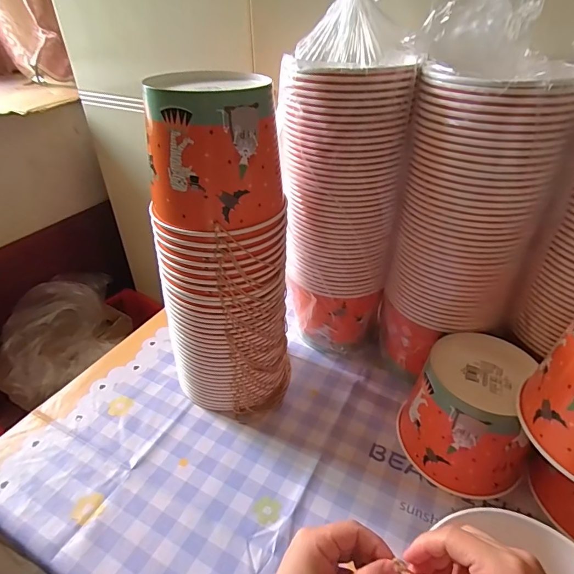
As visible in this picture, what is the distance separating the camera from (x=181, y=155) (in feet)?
1.281

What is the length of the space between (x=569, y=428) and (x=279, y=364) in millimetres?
354

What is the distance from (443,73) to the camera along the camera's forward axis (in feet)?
1.305

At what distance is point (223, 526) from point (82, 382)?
1.070 ft

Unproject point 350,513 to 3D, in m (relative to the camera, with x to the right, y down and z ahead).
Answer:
(0.075, 0.265, 0.466)

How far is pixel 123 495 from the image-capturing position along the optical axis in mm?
479

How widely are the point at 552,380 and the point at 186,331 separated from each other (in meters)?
0.407

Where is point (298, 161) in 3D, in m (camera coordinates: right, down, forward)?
(0.014, -0.159, 0.504)

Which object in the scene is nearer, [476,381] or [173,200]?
[173,200]

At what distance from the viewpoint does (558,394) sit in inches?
14.43

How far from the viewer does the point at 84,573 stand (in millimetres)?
413

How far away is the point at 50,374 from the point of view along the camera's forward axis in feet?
2.592

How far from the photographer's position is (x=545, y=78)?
349 mm

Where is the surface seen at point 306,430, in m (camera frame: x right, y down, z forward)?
(0.027, 0.201, 0.558)

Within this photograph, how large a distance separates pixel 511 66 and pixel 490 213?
0.150 meters

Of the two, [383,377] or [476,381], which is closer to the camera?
[476,381]

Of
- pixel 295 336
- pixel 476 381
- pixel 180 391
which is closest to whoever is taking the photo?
pixel 476 381

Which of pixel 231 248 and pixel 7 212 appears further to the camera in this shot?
pixel 7 212

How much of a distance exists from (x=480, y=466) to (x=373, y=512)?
135 millimetres

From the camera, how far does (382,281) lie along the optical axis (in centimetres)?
59.0

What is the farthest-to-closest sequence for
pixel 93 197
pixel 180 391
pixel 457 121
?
pixel 93 197
pixel 180 391
pixel 457 121

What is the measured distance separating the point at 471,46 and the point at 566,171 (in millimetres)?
160

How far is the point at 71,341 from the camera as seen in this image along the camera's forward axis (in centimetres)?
94.9
